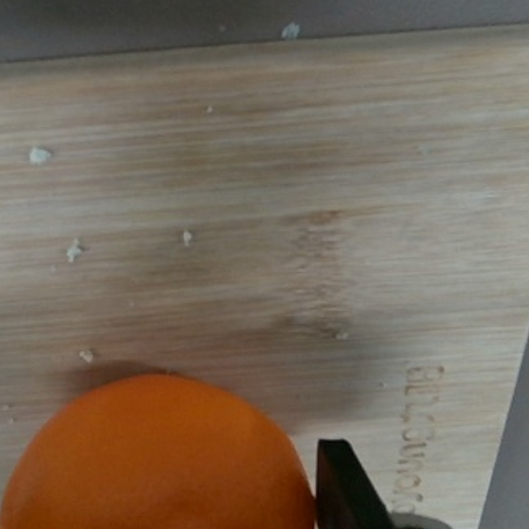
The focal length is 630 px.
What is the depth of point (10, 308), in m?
0.152
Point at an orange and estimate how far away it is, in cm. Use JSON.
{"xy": [155, 494], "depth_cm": 12.6}
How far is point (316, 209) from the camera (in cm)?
14.0
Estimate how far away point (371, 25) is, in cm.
13.5
